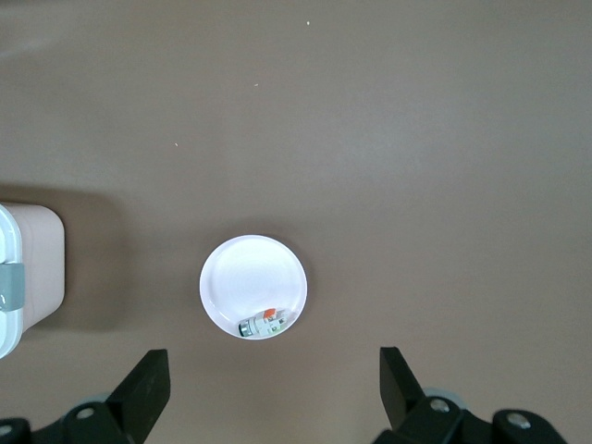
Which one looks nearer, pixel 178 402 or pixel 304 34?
pixel 304 34

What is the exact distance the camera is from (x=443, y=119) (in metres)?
0.586

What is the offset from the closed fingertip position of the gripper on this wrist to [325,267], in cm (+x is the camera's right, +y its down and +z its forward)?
(5.7, 1.7, 45.8)

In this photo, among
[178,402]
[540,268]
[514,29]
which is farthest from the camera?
[178,402]

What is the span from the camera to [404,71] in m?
0.578

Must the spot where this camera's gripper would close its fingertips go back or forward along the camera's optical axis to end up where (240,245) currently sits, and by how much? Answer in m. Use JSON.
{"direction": "forward", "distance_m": 0.446}

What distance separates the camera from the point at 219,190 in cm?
60.9

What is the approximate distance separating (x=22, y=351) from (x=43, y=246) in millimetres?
249

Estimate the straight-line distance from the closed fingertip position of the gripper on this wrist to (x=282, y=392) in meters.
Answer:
0.548

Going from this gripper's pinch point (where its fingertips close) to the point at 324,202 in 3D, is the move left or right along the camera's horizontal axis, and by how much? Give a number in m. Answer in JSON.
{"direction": "right", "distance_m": 0.055}

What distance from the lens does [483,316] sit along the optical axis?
2.050 ft

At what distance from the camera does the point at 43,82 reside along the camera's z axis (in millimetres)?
594

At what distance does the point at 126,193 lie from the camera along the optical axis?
613 millimetres

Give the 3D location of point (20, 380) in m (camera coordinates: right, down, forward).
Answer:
(-0.514, 0.291, 0.658)

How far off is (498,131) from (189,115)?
0.513 meters

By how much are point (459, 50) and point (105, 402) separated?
0.653 meters

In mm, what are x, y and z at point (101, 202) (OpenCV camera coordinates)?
(-341, -37, 616)

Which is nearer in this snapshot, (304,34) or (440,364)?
(304,34)

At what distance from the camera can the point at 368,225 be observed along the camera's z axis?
0.611m

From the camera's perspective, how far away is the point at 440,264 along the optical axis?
61.6 cm

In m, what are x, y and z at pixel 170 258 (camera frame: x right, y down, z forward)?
(-0.223, 0.061, 0.626)

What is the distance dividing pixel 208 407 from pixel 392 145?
22.57 inches

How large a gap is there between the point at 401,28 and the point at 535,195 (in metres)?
0.355

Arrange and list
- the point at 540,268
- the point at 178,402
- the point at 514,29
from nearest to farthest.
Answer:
the point at 514,29, the point at 540,268, the point at 178,402

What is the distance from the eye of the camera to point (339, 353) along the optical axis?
0.640 metres

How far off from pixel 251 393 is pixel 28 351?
0.416 metres
